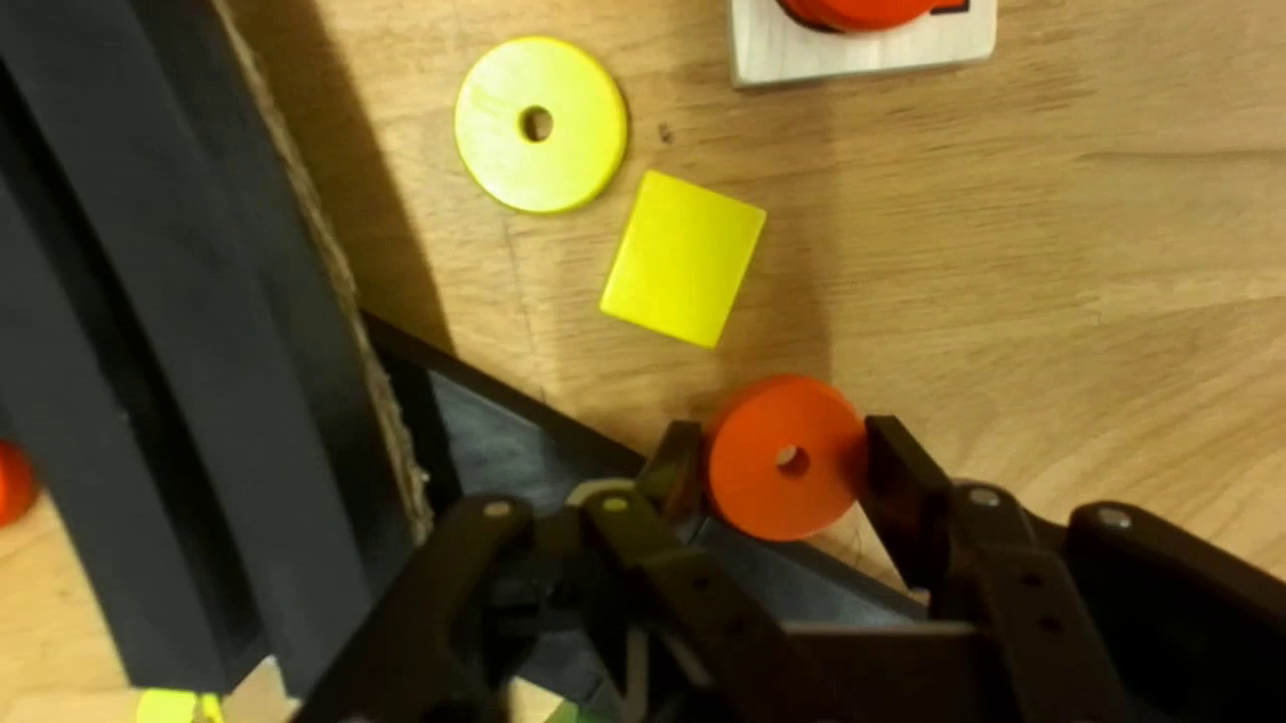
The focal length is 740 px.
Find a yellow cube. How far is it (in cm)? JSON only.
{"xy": [683, 259], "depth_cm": 15.6}
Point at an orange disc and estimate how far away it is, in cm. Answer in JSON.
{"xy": [747, 472], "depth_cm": 15.6}
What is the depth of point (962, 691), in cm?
8.6
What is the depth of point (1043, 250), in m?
0.175
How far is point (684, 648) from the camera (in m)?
0.089
